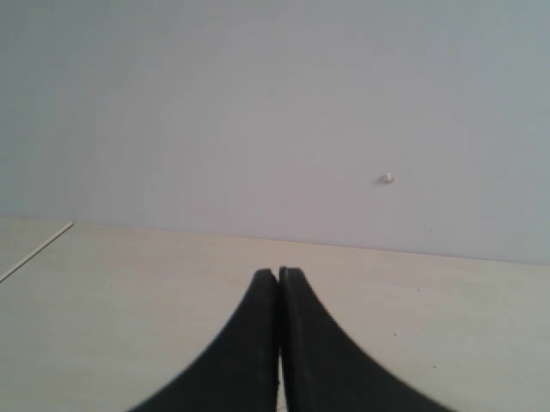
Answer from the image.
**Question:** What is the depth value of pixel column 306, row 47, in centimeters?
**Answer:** 57

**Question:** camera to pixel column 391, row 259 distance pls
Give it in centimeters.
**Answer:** 68

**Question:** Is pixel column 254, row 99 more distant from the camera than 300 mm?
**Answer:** Yes

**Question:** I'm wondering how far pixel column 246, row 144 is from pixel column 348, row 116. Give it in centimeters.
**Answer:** 16

